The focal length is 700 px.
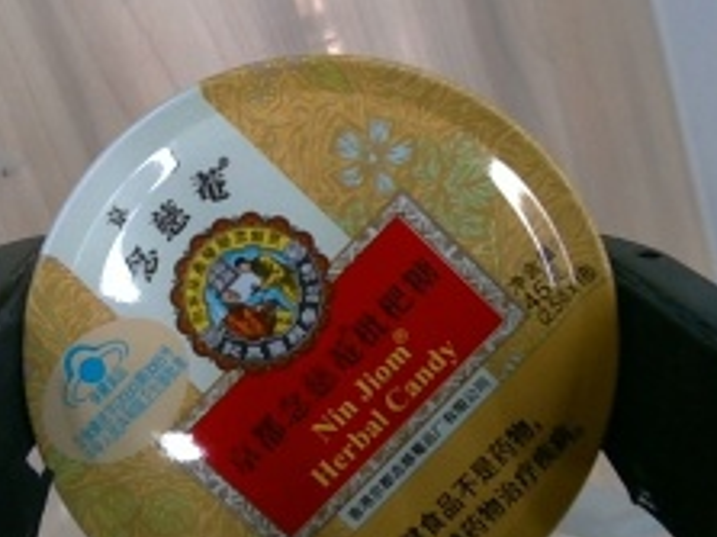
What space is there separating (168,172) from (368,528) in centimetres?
4.6

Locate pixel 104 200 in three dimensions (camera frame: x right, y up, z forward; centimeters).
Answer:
(-2.8, 0.7, 7.3)

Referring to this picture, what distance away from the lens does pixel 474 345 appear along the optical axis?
81mm

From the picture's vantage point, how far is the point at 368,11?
20.1 centimetres

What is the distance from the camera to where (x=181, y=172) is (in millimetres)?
74

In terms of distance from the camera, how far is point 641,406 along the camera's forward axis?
0.085 m

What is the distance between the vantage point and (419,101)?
3.03 inches

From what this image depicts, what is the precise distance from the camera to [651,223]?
24.6 cm

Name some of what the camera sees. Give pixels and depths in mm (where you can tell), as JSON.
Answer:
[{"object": "round candy tin", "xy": [319, 348], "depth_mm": 79}, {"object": "clear plastic storage box", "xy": [53, 17]}]

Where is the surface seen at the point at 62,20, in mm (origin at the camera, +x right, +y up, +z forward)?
(-77, 65, 171)

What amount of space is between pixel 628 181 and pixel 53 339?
0.682 ft

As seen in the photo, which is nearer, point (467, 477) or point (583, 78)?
point (467, 477)

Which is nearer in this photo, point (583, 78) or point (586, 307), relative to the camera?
point (586, 307)

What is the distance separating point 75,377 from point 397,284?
3.7cm

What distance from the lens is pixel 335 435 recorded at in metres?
0.080

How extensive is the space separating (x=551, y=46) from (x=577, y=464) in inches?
6.68

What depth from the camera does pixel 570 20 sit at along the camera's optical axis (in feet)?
0.741

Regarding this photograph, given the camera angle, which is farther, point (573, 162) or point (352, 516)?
point (573, 162)
